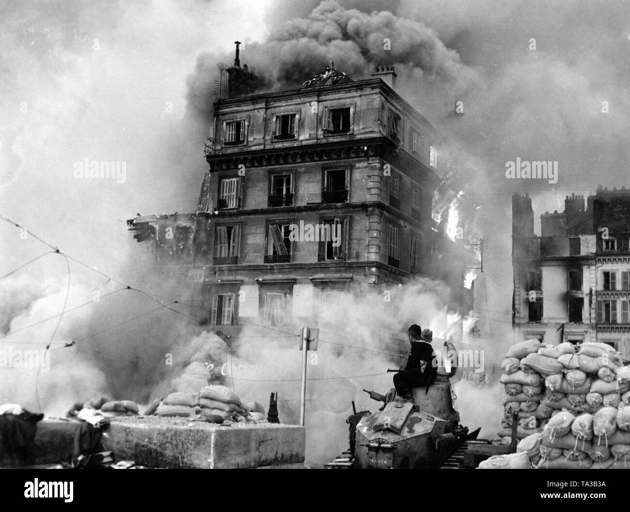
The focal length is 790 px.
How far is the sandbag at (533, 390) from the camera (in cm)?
1103.9
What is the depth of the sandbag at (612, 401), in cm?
978.9
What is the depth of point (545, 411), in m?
11.031
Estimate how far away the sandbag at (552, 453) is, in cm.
912.5
